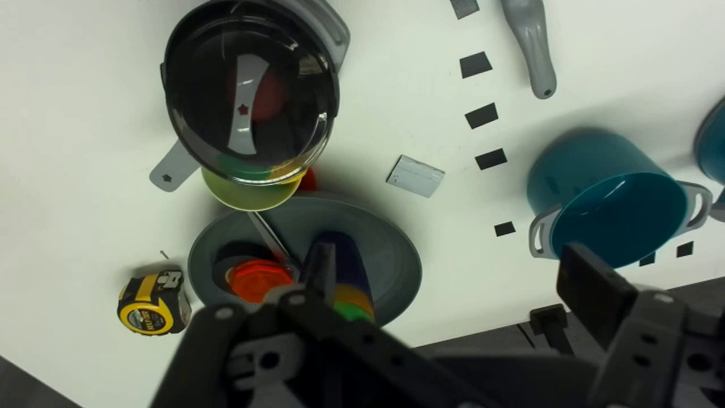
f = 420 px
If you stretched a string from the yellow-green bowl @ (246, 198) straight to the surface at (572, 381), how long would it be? 29.4 centimeters
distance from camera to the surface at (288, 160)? 30.8 centimeters, roughly.
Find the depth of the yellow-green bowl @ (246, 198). About 34.2 centimeters from the camera.
